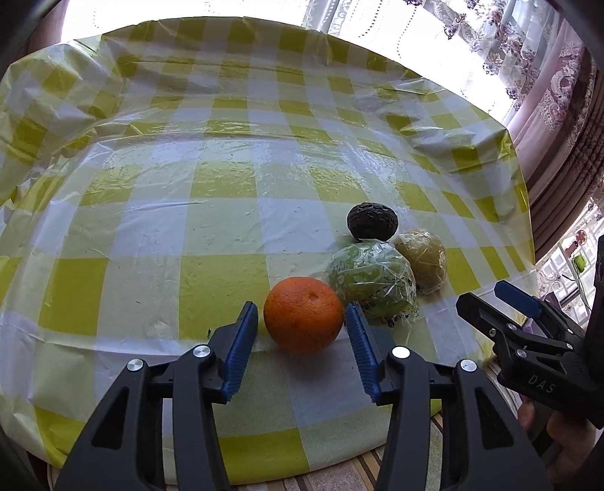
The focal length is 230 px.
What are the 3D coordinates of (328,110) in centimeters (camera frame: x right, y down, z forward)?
(4.7, -26.1, 37.5)

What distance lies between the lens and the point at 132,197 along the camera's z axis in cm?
15.1

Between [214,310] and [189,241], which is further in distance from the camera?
[189,241]

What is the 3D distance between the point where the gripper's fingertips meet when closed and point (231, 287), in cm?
4.5

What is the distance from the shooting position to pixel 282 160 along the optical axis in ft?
0.754

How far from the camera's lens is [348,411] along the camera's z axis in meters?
0.106

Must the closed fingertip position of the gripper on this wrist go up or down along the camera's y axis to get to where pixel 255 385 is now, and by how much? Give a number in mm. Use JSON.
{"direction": "down", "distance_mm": 36}

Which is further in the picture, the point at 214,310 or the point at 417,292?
the point at 417,292

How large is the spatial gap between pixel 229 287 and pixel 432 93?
2.031 feet

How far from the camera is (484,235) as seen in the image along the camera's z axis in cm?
27.9

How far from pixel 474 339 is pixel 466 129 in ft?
1.412

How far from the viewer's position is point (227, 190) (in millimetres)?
182

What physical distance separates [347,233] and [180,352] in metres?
0.150

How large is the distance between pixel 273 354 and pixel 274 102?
1.278 feet

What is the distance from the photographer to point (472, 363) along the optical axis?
0.061 meters

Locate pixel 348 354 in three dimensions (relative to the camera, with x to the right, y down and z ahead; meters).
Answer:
(0.027, 0.062, 0.128)

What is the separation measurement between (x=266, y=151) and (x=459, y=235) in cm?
25.7

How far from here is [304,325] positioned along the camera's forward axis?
0.334ft

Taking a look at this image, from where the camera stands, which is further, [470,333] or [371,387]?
[470,333]

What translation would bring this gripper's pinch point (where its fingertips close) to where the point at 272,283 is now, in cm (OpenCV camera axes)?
(-1.9, -1.4, 1.4)

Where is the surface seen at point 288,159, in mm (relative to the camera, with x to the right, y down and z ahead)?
(-16, -97, 235)

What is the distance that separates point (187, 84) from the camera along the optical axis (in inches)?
11.51

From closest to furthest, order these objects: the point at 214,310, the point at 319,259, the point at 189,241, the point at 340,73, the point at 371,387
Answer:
the point at 371,387, the point at 214,310, the point at 189,241, the point at 319,259, the point at 340,73

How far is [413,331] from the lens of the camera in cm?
14.8

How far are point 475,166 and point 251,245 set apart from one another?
17.81 inches

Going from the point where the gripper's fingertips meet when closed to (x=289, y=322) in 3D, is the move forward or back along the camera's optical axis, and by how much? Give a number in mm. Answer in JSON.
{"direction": "back", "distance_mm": 28}

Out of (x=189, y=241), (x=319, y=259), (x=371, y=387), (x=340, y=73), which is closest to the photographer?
(x=371, y=387)
